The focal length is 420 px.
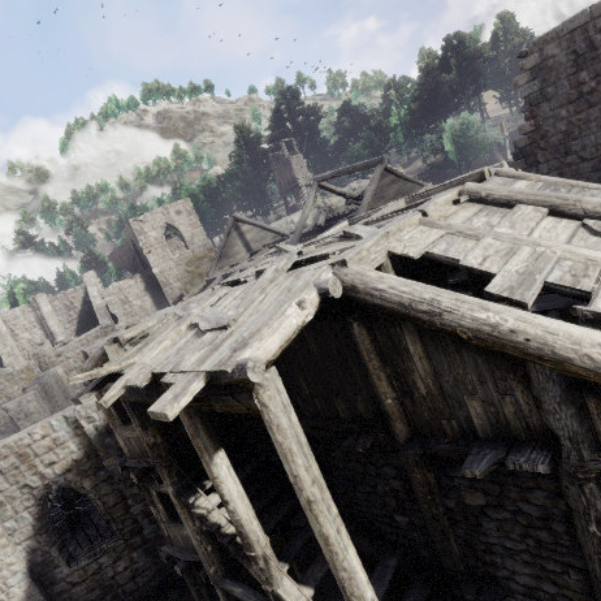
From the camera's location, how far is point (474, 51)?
2244 inches

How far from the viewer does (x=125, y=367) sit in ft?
23.3

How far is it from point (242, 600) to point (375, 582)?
2923mm

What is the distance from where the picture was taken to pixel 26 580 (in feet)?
40.9

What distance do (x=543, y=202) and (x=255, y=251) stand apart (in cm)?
2566

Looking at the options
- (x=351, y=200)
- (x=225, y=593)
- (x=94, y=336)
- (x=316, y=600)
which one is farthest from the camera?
(x=94, y=336)

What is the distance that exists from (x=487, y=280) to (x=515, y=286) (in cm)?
401

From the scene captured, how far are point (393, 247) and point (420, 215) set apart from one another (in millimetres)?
1400

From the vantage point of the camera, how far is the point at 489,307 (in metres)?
5.39

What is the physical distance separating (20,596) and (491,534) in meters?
14.8

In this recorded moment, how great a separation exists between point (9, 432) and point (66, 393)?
526 centimetres

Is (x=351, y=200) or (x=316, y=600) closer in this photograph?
(x=316, y=600)

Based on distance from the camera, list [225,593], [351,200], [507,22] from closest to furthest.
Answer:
[225,593] → [351,200] → [507,22]

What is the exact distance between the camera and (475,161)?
55.1 metres

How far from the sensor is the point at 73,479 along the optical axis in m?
13.3

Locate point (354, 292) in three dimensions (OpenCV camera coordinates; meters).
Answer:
(0.78, -0.10, 6.26)

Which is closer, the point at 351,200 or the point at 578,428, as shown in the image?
the point at 578,428

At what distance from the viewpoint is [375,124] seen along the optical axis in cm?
6867

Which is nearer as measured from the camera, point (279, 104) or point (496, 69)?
point (279, 104)

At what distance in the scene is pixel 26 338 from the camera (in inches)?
1477

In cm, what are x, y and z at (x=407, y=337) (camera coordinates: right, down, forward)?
(155, 57, 619)

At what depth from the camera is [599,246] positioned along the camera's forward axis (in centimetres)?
731

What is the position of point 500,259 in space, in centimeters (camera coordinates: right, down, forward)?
(308, -61, 677)
